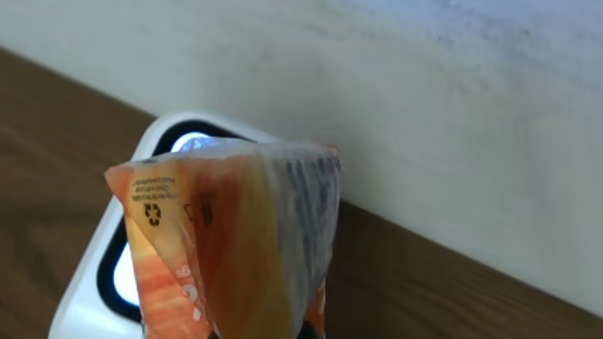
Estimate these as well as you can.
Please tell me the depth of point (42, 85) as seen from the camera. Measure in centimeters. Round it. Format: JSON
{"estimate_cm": 28}

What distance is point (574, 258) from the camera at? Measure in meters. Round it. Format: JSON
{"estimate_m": 0.28}

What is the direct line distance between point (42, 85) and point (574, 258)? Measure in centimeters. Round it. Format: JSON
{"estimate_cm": 34}

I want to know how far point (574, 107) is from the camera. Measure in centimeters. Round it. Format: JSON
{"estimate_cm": 21}

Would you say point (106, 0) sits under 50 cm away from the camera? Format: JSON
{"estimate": true}

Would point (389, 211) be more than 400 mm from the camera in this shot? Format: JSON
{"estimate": false}

